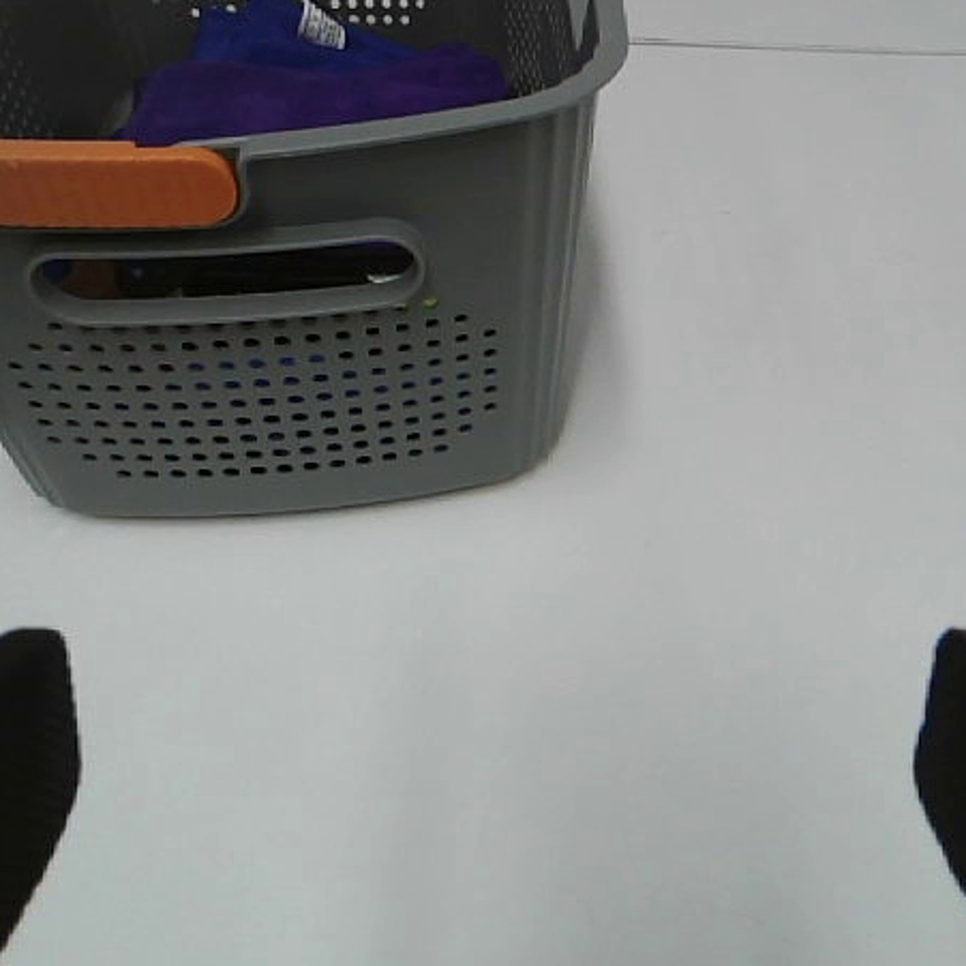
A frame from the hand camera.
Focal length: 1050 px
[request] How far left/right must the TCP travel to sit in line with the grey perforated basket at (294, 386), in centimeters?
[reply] left: 7.1
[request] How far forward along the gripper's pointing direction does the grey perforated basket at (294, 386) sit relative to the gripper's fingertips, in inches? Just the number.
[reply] 10.0
